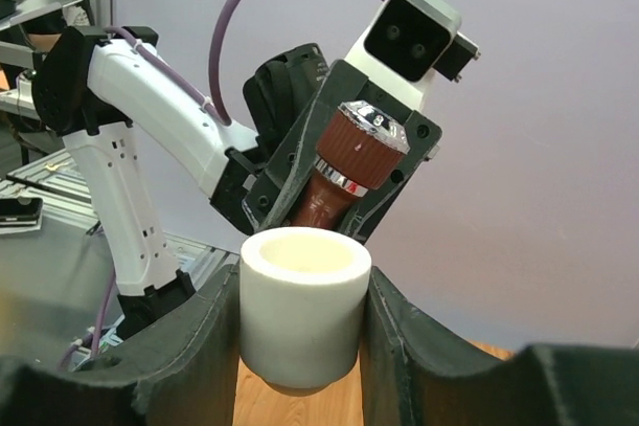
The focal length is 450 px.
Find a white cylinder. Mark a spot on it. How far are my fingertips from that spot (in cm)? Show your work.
Where the fingertips would meet: pixel (282, 274), depth ≈ 14.9 cm
White cylinder: pixel (294, 358), depth ≈ 11.2 cm
Ahead = object depth - fingertip depth = 11.2 - 14.9 = -3.7 cm
Right of the fingertips ≈ 0.4 cm
Down from the fingertips ≈ 1.6 cm
Total distance = sqrt(ahead^2 + right^2 + down^2) = sqrt((-3.7)^2 + 0.4^2 + 1.6^2) = 4.1 cm
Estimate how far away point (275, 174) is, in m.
0.257
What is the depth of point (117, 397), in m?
0.047
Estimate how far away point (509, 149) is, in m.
0.686
